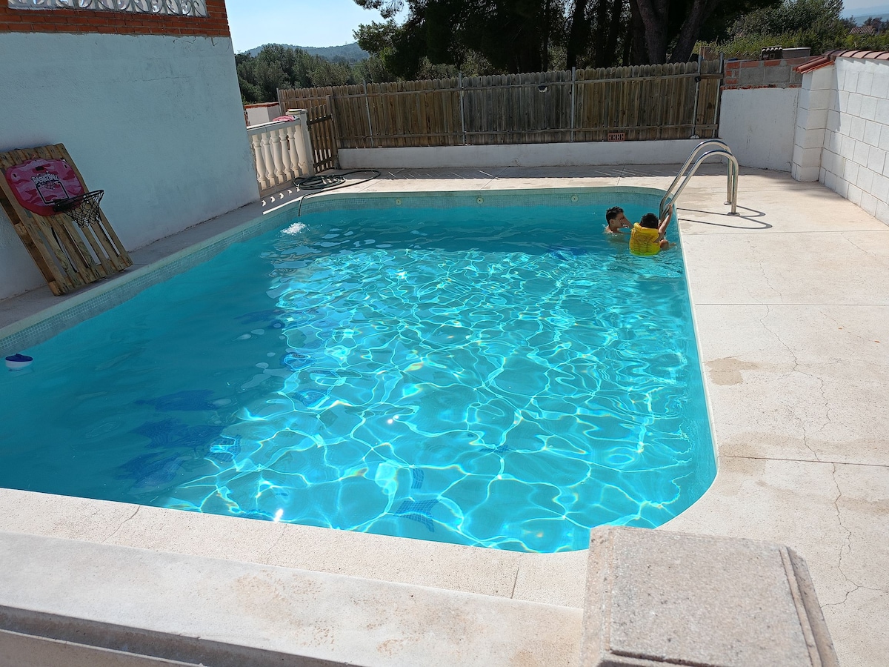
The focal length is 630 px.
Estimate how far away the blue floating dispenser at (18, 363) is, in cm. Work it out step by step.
Edges: (5, 365), (32, 357)
Actual size ≈ 25.5 cm
Size in pixels = √((32 - 5)² + (365 - 357)²) = 28 px
Depth = focal length × actual size / size in pixels = 630 × 25.5 / 28 = 573.8 cm
